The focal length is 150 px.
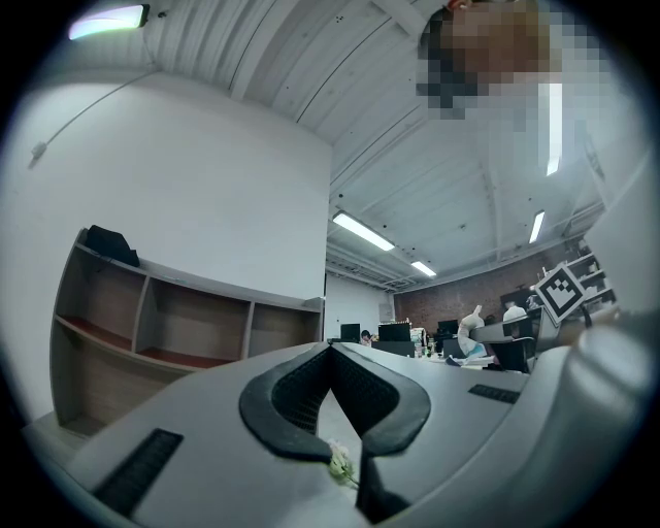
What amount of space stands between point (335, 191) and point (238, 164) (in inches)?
60.10

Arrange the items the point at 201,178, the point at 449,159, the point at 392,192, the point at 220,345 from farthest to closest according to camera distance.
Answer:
the point at 392,192
the point at 449,159
the point at 201,178
the point at 220,345

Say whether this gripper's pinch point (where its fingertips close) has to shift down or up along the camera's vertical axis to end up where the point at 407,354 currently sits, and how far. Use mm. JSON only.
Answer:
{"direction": "down", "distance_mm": 1292}

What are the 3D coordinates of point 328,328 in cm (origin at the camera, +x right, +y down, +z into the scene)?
(-7.6, 164.3, 379.7)

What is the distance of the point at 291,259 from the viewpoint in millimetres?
713

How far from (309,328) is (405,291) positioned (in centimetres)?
541.5

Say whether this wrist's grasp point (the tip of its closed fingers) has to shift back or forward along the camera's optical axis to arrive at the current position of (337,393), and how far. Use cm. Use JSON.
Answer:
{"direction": "back", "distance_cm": 2.1}

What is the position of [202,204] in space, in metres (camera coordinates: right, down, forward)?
(-0.535, -0.248, 0.514)

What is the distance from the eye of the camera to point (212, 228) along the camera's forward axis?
0.52 meters

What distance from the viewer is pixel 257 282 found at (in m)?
0.58

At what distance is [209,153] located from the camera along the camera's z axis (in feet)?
1.89

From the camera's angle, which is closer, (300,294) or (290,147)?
(300,294)

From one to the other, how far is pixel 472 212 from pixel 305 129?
2.84 metres

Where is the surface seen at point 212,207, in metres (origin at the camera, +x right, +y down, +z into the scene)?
(-0.498, -0.238, 0.541)

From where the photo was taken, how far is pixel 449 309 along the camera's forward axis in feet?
13.04

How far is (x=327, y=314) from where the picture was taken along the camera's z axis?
12.848 feet

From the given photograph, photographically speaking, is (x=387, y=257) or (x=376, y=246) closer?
(x=376, y=246)

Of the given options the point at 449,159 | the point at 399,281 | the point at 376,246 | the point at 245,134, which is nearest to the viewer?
the point at 245,134

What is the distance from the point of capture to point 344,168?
1.69 meters

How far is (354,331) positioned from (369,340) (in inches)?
15.15

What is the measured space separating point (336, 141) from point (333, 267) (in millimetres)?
3061

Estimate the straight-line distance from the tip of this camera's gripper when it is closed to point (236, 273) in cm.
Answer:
56.7

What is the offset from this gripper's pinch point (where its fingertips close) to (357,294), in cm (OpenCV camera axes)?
(79.2, 88.1, 460.0)

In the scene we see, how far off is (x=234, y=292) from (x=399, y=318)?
5.60m

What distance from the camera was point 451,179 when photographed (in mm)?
1618

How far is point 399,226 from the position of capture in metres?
2.63

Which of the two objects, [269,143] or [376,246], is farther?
[376,246]
